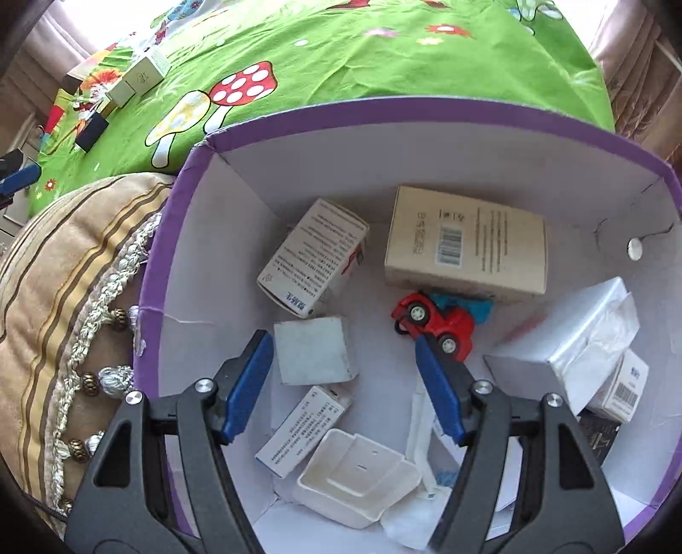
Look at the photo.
**What's the camera's distance to the spot at pixel (299, 269)?**
Around 152 millimetres

**What's the camera's distance to the spot at pixel (292, 223)?**
Around 192 millimetres

**What's the camera's distance to the spot at pixel (556, 336)?**
Around 88 millimetres

**What's the camera's distance to the spot at pixel (528, 95)?**
Around 89 millimetres

**What's the camera's distance to the spot at pixel (406, 186)?**
Around 143 millimetres

**What's the camera's distance to the spot at pixel (271, 229)?**
Around 180 millimetres

**The spot at pixel (152, 143) is how far from the camera?**
Around 131 millimetres

**Please estimate how far the spot at pixel (528, 95) lies from the spot at pixel (152, 143).**
Around 232 millimetres

